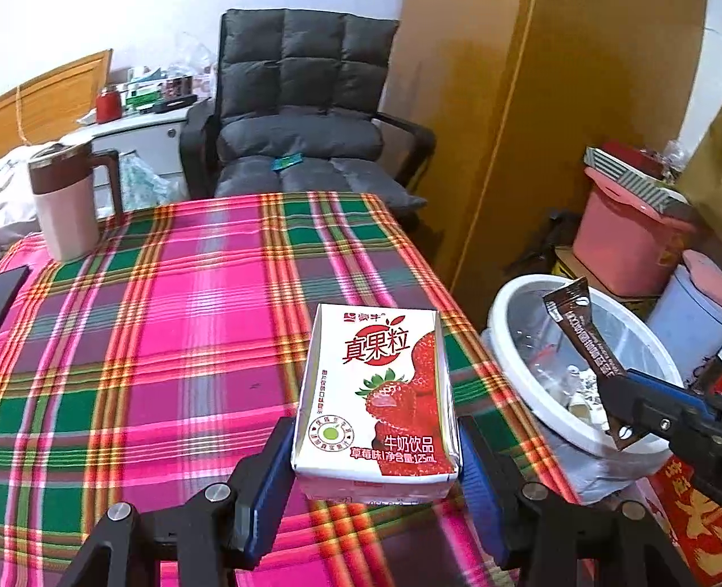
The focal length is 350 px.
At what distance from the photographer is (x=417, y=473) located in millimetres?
92

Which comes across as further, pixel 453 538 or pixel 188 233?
pixel 188 233

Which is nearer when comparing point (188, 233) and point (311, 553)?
point (311, 553)

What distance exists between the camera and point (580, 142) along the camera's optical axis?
0.561 meters

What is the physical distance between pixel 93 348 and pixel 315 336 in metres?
0.224

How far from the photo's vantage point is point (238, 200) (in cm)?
44.7

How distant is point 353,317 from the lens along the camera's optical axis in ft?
0.452

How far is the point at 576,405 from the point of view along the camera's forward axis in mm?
290

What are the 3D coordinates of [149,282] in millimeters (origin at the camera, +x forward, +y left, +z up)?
(295, 204, 15)

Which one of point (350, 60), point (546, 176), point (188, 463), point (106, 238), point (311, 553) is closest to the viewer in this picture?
point (311, 553)

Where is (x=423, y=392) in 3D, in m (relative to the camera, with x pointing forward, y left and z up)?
(0.114, -0.021, -0.033)

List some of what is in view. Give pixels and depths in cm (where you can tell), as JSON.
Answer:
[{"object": "white trash bin", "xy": [508, 310]}, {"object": "wrapper", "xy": [582, 333], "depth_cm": 14.7}, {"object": "grey padded chair", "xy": [302, 122], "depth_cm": 78.8}, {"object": "plaid tablecloth", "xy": [154, 344], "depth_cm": 23.7}]

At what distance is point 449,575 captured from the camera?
13.3cm

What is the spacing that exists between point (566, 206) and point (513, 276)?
211mm

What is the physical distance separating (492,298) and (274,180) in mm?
558

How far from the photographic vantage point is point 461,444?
3.92 inches

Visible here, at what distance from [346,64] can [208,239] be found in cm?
63.1

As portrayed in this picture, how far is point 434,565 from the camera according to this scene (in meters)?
0.138
